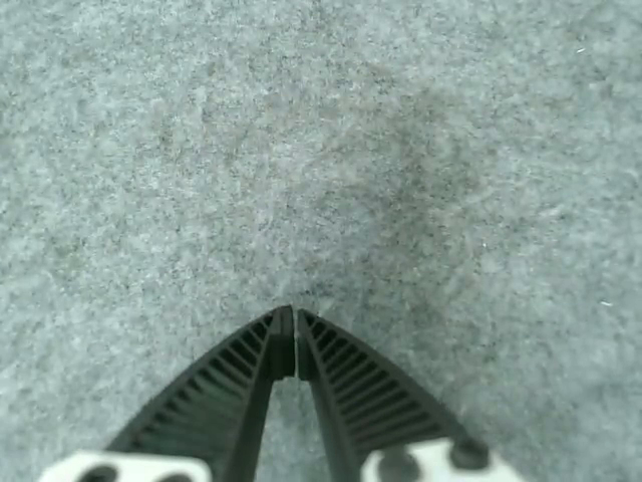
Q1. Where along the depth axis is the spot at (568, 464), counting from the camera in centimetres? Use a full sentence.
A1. The depth of the spot at (568, 464) is 14.5 cm.

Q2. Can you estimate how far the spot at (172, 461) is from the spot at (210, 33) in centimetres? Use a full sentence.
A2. The distance from the spot at (210, 33) to the spot at (172, 461) is 16.9 cm.

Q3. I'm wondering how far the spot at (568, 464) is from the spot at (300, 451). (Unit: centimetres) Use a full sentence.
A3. The actual distance between the spot at (300, 451) and the spot at (568, 464) is close to 8.6 cm.

